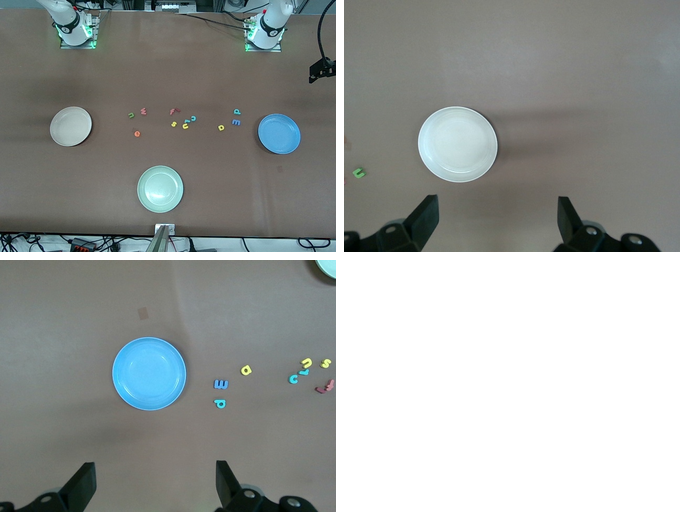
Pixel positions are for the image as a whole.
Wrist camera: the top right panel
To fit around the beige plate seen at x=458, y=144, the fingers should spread 0.198 m.
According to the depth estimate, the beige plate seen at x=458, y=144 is 0.531 m from the camera.
